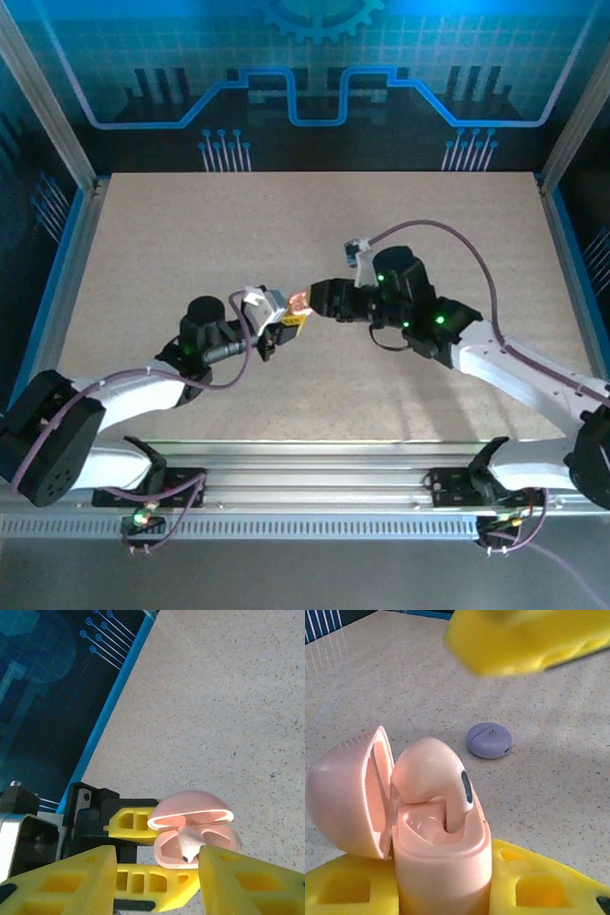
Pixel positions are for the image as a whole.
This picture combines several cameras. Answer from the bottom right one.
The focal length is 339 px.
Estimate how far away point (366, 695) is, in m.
0.484
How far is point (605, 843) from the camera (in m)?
0.276
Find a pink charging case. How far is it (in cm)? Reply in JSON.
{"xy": [441, 866], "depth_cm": 5.9}
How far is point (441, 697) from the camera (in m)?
0.471
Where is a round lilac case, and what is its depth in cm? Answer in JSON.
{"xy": [488, 741], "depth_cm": 36.0}
